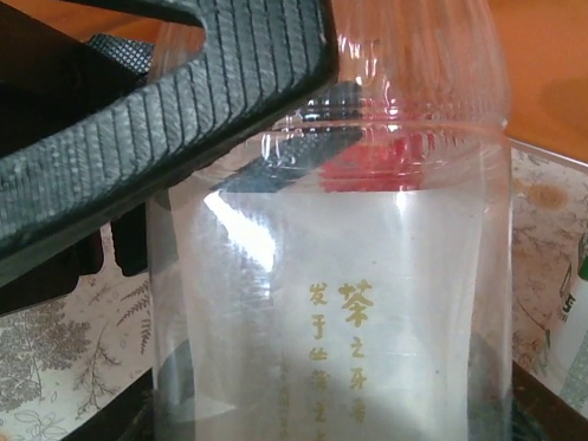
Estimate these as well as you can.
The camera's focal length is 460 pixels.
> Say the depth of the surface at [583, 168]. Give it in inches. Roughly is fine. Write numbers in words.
nineteen inches
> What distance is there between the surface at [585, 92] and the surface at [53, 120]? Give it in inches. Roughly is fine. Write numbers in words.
twenty-one inches
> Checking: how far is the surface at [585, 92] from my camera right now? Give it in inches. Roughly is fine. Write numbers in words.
nineteen inches
